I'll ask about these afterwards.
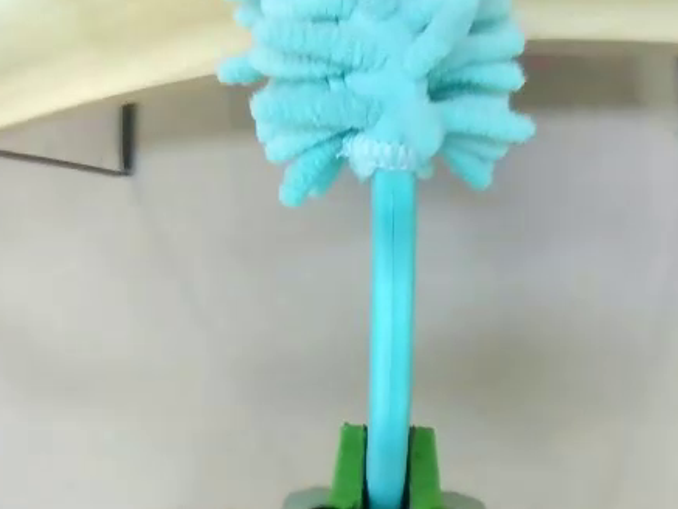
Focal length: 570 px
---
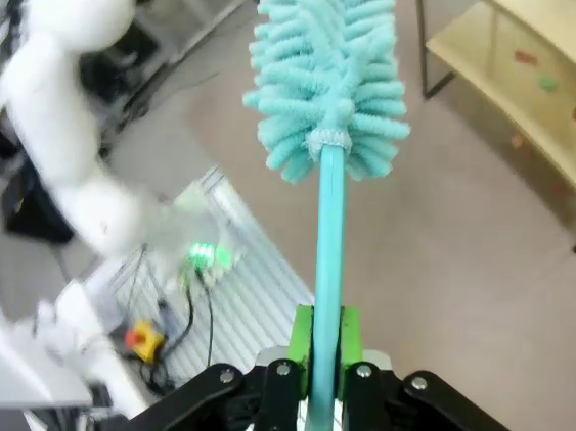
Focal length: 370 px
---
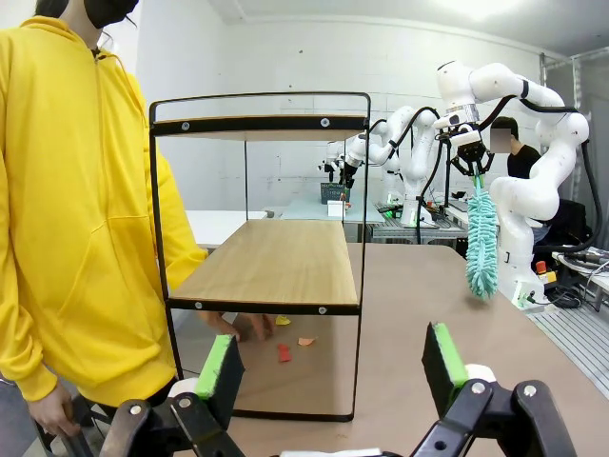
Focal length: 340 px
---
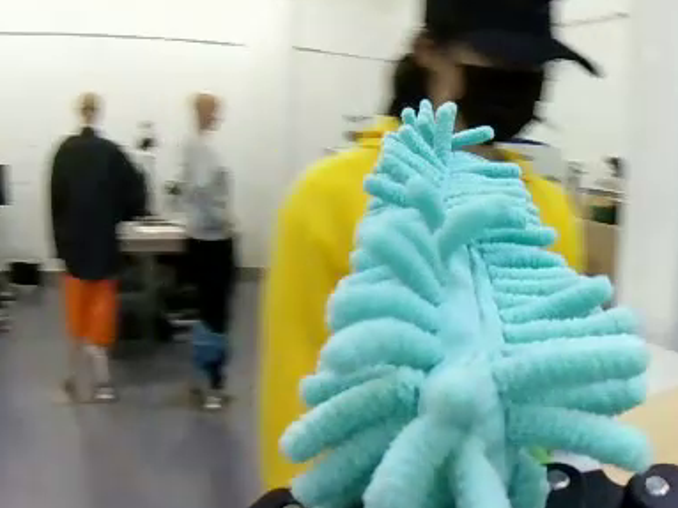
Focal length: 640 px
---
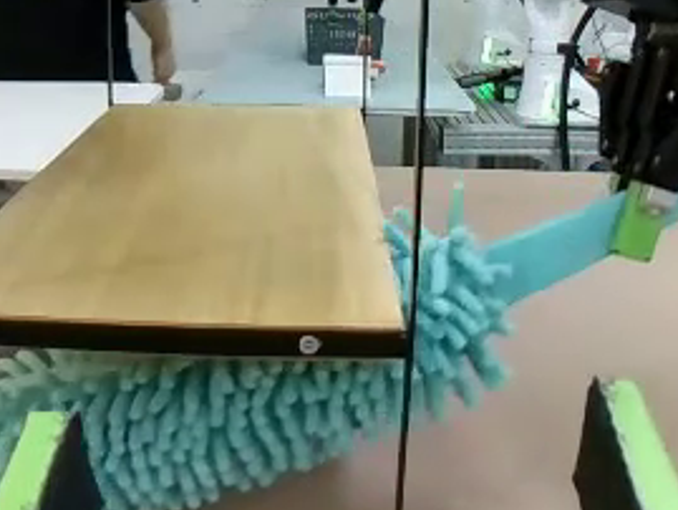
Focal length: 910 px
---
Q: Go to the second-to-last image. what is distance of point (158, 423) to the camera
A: roughly 3339mm
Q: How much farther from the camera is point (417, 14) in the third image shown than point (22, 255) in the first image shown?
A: 2404mm
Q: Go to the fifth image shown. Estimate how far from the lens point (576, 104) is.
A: roughly 2109mm
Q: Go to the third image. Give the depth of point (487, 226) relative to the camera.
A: roughly 695mm
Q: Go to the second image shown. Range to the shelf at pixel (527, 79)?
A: roughly 525mm
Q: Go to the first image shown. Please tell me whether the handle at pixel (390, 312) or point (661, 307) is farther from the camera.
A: point (661, 307)
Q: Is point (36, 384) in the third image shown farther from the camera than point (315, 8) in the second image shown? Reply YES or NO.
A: YES
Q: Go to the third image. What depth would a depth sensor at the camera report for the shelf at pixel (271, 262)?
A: roughly 449mm
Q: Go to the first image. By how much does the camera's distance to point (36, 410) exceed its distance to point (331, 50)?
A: roughly 368mm
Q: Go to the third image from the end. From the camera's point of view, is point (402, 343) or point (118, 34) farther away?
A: point (118, 34)
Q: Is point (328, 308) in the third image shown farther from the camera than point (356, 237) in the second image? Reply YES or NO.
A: NO
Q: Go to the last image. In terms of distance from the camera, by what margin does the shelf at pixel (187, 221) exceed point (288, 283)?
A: roughly 70mm
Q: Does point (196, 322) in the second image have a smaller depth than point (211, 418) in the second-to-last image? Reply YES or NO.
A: YES
